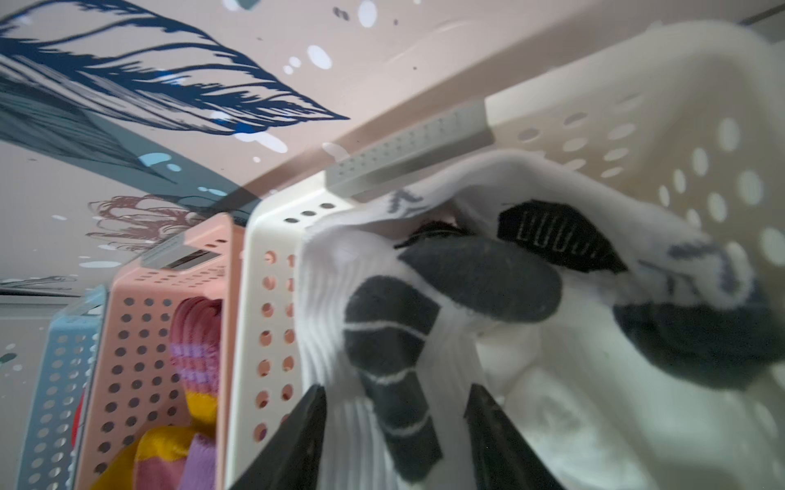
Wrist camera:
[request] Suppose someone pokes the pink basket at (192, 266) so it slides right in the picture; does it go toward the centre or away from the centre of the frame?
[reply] toward the centre
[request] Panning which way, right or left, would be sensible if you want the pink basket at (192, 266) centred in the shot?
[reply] left
